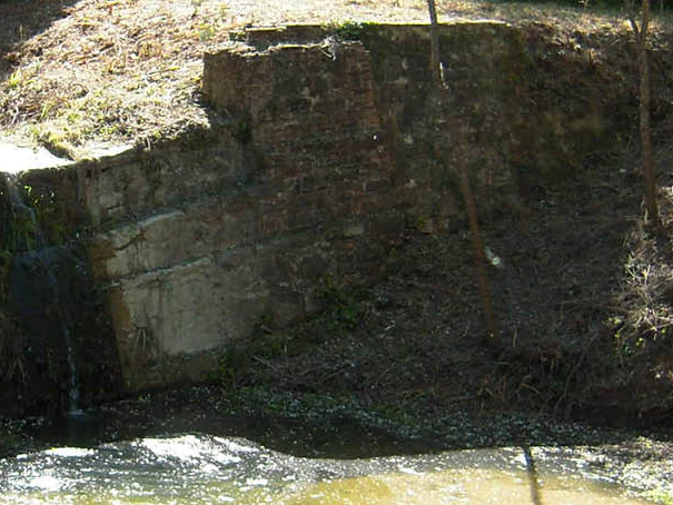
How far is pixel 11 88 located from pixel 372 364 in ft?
13.4

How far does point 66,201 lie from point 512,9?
19.3 feet

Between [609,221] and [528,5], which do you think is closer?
[609,221]

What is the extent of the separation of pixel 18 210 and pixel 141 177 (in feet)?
3.75

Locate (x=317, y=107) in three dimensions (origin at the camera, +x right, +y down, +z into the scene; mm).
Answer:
(-153, -1133, 12538)

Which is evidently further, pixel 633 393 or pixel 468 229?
pixel 468 229

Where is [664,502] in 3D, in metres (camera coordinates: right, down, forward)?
(1.95, 1.50, 9.96)

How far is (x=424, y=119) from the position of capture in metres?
13.3

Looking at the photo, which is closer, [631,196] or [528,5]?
[631,196]

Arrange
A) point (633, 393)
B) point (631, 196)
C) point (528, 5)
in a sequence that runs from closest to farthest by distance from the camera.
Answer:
point (633, 393)
point (631, 196)
point (528, 5)

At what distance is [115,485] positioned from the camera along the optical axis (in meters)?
9.47

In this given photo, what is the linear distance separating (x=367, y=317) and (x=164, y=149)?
7.38 feet

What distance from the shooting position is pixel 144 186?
11.5 meters

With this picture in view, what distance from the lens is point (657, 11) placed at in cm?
1620

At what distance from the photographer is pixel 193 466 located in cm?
1001

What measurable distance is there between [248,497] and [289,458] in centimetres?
96

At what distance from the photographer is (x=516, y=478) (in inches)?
402

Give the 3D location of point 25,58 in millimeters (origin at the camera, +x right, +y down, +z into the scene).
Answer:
(-2839, -1781, 14365)

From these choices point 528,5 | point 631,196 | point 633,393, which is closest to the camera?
point 633,393

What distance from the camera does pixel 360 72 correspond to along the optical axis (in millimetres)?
12735

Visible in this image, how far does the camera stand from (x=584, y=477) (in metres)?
10.3

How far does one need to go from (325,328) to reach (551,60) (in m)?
3.39

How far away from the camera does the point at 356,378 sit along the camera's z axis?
12.0m
